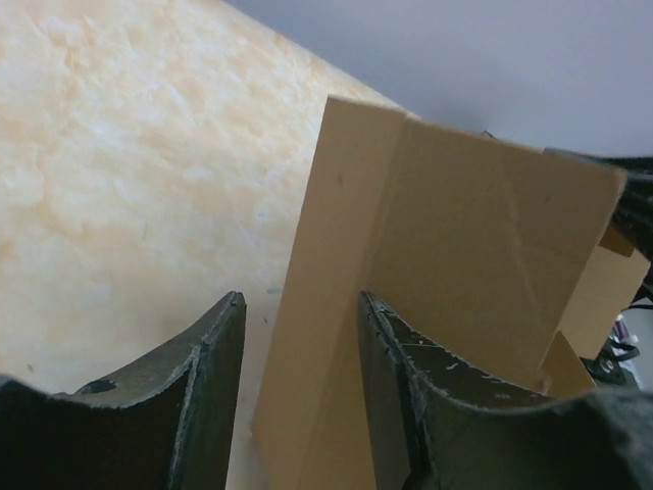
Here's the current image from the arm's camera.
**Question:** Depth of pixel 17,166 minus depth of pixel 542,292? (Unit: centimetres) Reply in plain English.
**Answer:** That's about 10.0 centimetres.

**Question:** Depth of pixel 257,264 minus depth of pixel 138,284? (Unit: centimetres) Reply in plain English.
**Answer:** That's about 5.9 centimetres.

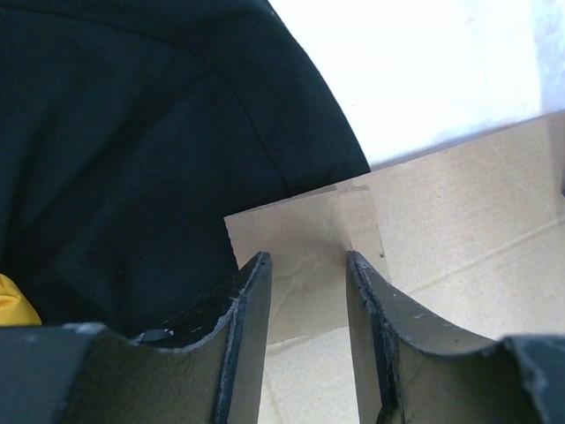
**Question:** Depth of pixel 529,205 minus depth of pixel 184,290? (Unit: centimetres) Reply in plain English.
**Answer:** That's about 5.0 centimetres.

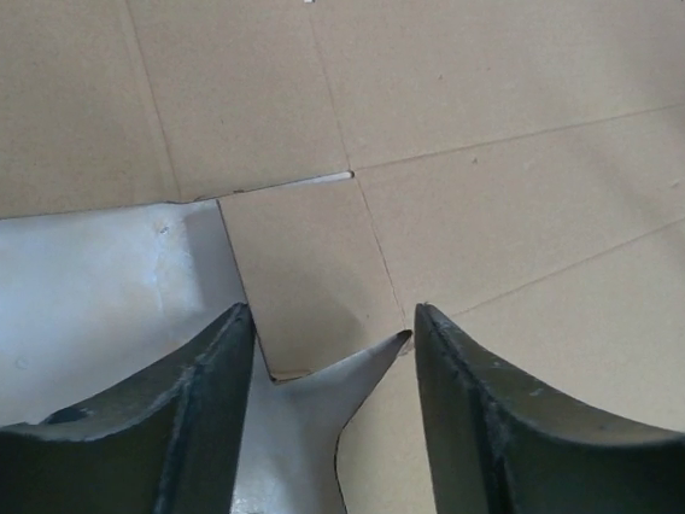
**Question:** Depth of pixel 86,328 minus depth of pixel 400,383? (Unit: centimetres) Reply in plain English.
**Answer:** That's about -4.7 centimetres.

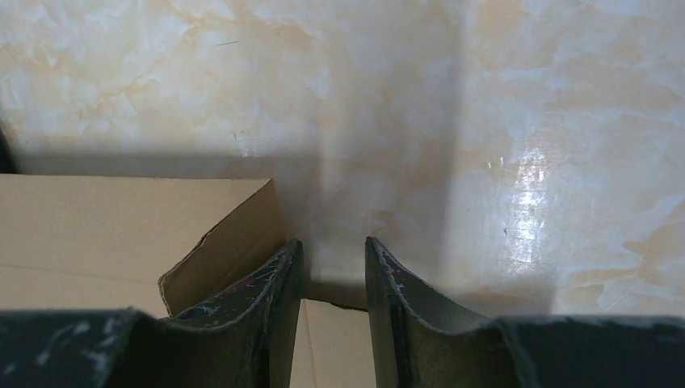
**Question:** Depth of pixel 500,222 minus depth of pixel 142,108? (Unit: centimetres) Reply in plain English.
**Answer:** That's about -3.2 centimetres.

